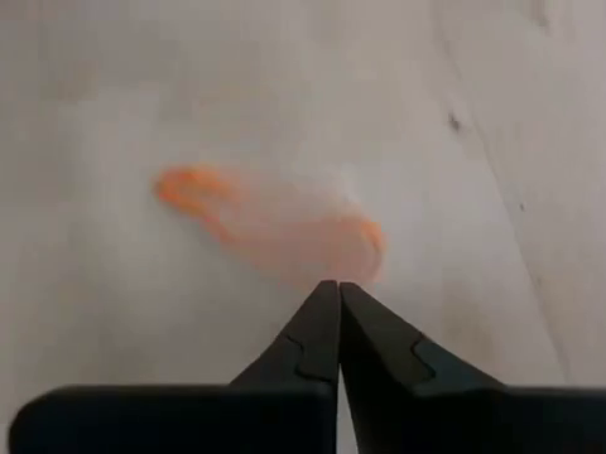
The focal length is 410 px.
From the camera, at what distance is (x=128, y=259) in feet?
0.478

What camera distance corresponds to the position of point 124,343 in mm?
143

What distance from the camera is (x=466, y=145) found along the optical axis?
0.487 feet

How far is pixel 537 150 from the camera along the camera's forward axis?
0.485ft

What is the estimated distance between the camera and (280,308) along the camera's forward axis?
0.143m

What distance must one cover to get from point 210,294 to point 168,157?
52 mm

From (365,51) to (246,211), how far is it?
74mm

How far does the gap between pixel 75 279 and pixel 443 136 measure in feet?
0.466

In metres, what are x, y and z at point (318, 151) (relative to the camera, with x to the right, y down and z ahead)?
(0.006, -0.027, 0.149)

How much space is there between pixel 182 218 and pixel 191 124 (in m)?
0.035

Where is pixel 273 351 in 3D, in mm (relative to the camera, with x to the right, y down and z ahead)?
(-5, 21, 68)

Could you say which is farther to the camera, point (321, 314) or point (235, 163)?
point (235, 163)

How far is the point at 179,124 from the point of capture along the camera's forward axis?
0.150m

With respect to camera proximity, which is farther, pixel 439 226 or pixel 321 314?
pixel 439 226

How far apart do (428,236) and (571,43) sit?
0.298 feet

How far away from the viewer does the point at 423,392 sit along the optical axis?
2.19 inches

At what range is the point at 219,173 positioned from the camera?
148 mm

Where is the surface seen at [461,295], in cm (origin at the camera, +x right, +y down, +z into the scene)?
(5.5, 2.4, 14.3)

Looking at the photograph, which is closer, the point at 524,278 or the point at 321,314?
the point at 321,314

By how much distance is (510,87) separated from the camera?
150mm

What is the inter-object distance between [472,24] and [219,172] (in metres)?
0.109
